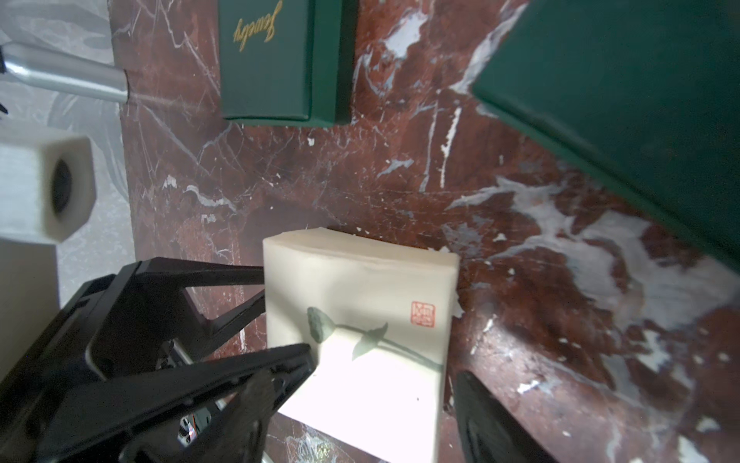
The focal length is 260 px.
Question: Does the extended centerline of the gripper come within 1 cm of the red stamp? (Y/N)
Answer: N.

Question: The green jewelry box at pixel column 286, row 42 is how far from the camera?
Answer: That's 12 cm.

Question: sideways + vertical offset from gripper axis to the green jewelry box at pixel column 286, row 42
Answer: 4 cm to the left and 11 cm up, then it's aligned.

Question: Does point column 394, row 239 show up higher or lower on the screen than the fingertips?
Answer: In the image, point column 394, row 239 appears higher than the fingertips.

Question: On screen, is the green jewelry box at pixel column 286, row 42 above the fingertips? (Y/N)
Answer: Y.

